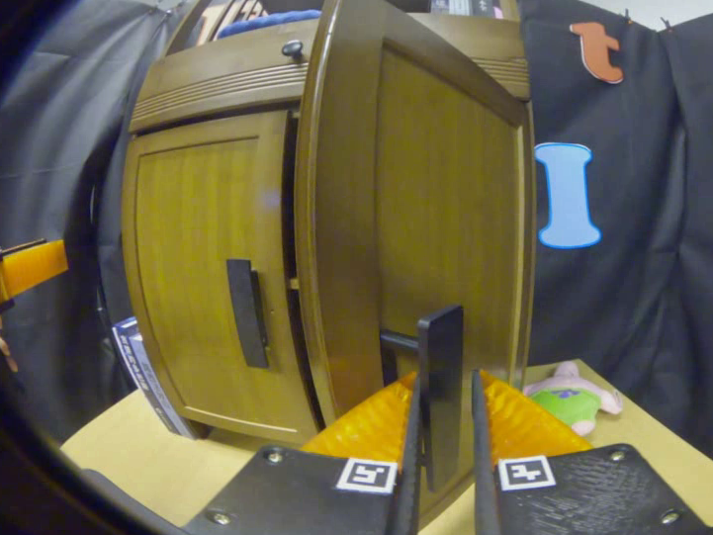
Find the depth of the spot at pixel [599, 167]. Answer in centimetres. 61.3 cm
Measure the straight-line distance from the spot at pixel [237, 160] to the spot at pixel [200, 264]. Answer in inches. 5.8 in
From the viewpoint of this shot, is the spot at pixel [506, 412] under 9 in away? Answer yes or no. yes
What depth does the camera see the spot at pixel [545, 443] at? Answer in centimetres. 7.2 cm
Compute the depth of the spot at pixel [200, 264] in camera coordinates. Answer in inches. 14.6 in
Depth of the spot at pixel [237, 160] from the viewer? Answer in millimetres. 340 mm
